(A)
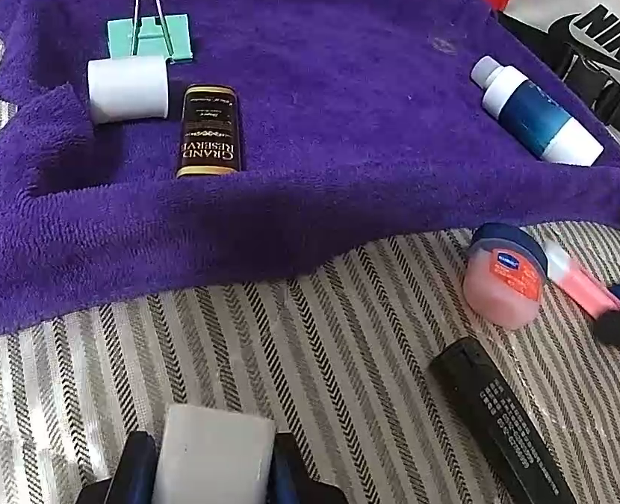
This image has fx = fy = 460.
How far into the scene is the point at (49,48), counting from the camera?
172 millimetres.
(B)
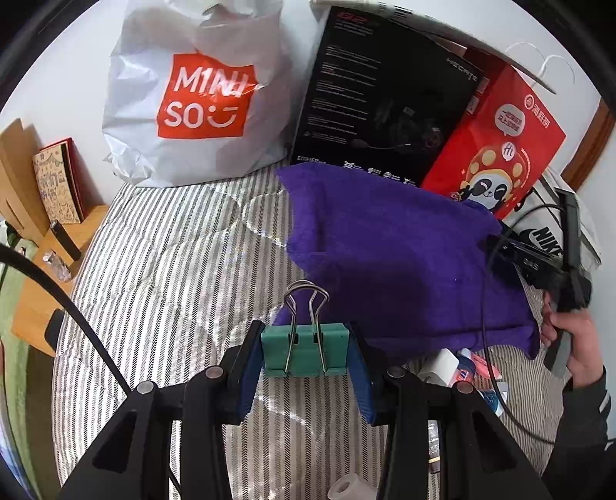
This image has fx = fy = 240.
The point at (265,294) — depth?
The camera is 203 millimetres from the point at (265,294).
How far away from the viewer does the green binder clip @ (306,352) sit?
Depth: 107 millimetres.
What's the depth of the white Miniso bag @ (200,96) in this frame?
148 millimetres or so.
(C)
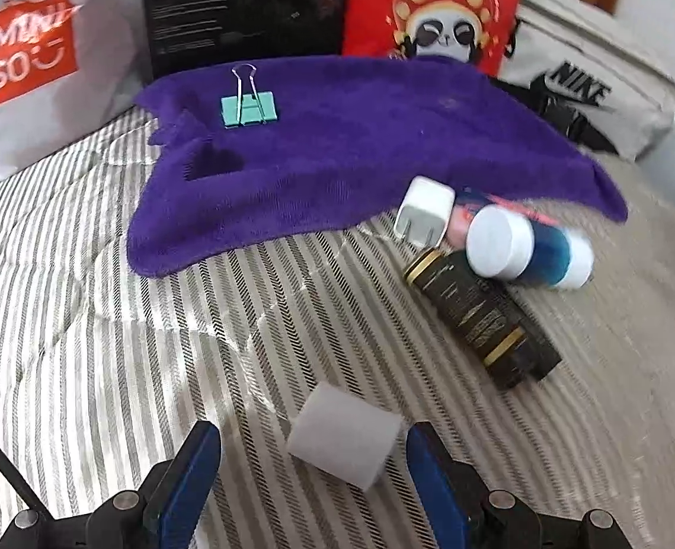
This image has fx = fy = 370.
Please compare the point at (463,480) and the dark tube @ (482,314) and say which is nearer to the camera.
The point at (463,480) is nearer.
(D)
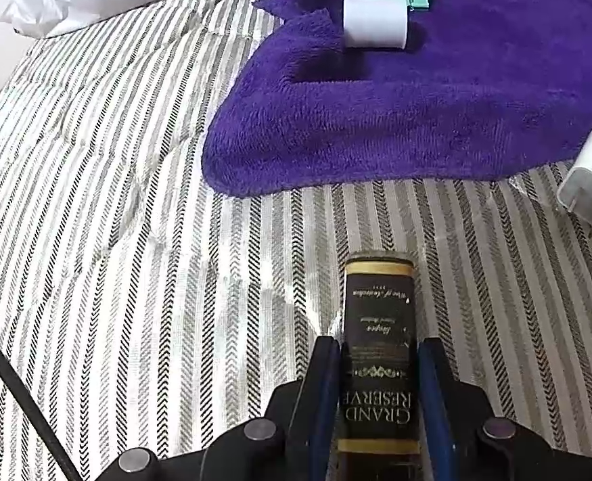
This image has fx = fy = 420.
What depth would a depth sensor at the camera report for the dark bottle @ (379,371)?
111 millimetres, roughly.
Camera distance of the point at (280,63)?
The camera is 143 millimetres from the point at (280,63).
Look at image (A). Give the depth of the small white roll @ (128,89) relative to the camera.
The small white roll @ (128,89) sits about 162 millimetres away.
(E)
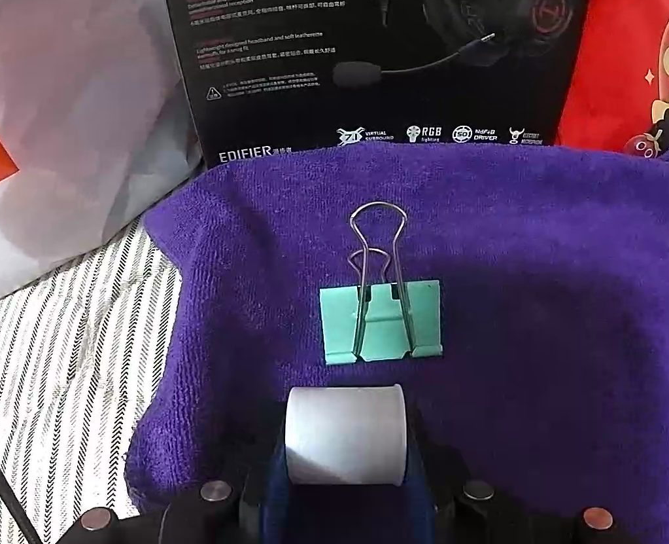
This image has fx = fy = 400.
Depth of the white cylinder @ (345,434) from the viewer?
The camera is 95 millimetres from the white cylinder @ (345,434).
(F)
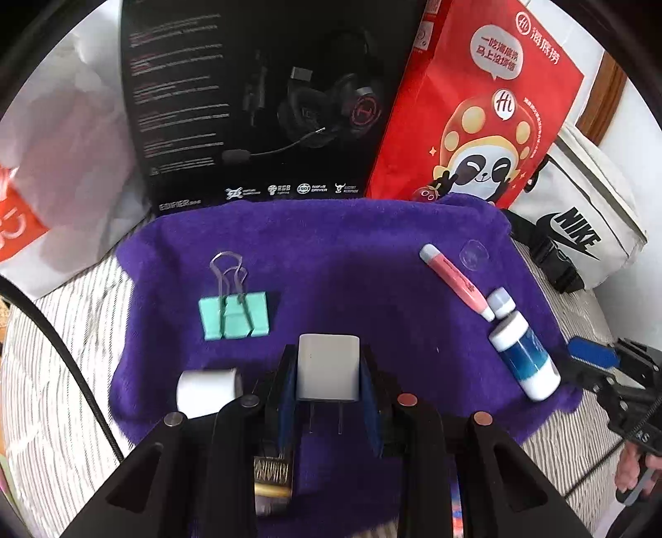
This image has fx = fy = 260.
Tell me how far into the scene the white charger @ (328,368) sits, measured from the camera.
109 millimetres, roughly.
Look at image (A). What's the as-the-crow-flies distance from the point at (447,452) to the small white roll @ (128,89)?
About 175 millimetres, straight-line.
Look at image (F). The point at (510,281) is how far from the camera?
213 millimetres.
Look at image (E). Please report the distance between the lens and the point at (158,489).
Approximately 81 millimetres.
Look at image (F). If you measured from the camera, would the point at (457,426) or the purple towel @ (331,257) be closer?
The point at (457,426) is in front.
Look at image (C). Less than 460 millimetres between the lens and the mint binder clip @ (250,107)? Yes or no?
yes
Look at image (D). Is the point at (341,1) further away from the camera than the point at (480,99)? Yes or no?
yes
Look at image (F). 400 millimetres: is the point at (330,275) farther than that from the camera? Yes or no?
no
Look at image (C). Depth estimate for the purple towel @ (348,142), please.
262 millimetres from the camera.
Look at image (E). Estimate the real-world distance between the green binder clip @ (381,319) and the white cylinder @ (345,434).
It's about 47 millimetres.
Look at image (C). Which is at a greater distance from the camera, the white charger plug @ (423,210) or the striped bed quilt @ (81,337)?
The white charger plug is the farther one.
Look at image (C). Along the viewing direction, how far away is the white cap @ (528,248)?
I'd estimate 157 millimetres.
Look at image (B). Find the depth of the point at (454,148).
254 millimetres from the camera.
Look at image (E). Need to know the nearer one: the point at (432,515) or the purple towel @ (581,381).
Pretty sure it's the point at (432,515).
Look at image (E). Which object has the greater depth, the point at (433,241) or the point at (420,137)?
The point at (420,137), I'd say.
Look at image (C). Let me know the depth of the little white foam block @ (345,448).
Depth: 105 millimetres.
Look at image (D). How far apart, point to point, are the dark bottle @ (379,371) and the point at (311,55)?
That's roughly 116 millimetres.
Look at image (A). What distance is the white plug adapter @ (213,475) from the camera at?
Looks like 93 millimetres.
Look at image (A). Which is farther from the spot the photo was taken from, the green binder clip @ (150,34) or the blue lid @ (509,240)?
It would be the green binder clip.
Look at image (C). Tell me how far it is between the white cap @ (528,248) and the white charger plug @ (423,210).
roughly 58 millimetres
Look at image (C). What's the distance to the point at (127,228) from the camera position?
That's 192 millimetres.
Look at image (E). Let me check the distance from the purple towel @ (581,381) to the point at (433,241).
About 86 millimetres.
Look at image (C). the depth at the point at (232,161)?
The depth is 230 millimetres.
